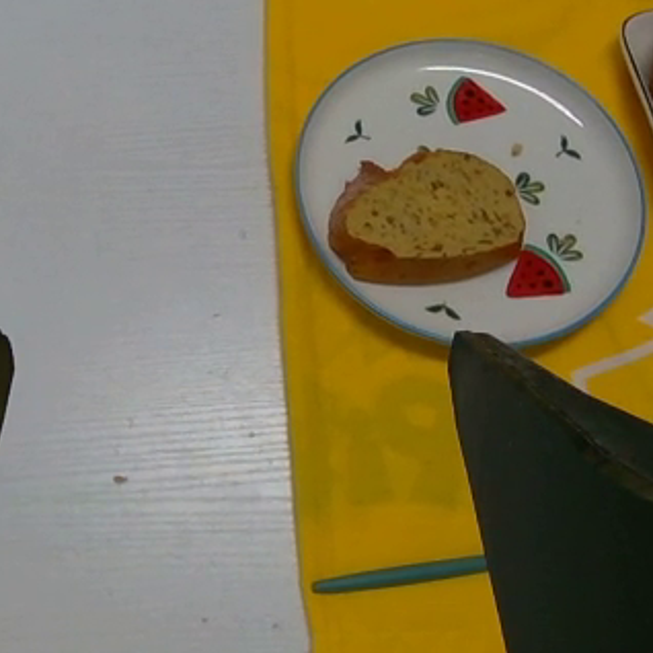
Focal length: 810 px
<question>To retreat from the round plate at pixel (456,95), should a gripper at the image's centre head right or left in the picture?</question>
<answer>left</answer>
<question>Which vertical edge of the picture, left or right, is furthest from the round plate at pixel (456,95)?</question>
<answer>left</answer>
